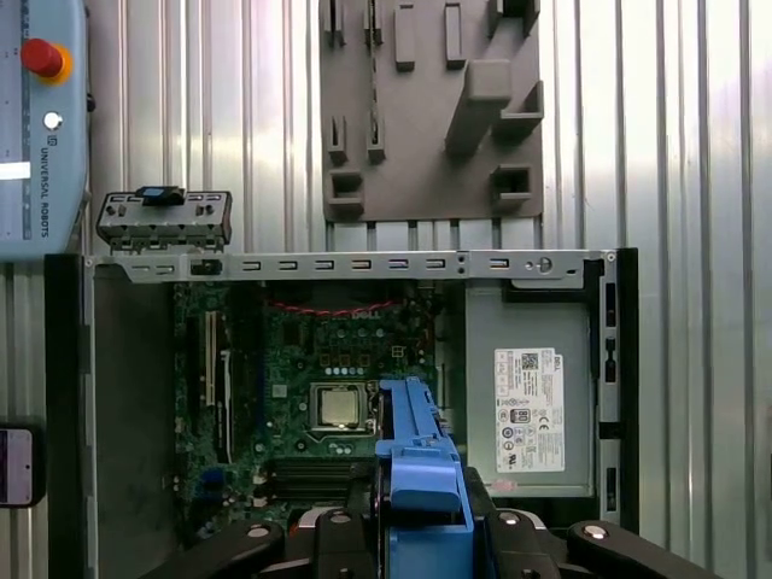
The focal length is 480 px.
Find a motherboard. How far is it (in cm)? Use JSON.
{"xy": [280, 362], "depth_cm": 44.2}
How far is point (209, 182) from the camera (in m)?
0.458
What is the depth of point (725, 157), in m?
0.450
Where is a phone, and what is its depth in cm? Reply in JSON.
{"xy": [22, 463], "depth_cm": 45.1}
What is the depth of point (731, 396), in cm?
45.1
